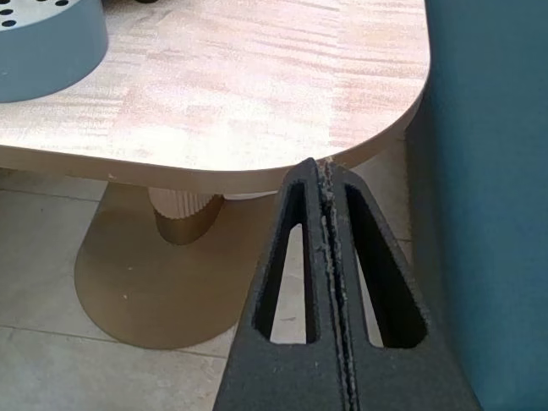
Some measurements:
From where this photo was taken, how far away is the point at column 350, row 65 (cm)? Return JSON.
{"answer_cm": 38.0}

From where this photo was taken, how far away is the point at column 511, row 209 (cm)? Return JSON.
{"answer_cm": 66.6}

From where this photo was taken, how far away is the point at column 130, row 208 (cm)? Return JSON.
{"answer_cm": 118.0}

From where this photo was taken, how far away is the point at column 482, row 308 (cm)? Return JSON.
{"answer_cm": 58.5}

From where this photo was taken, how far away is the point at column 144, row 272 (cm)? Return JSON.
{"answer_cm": 107.7}

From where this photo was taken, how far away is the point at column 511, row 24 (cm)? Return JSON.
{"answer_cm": 93.4}

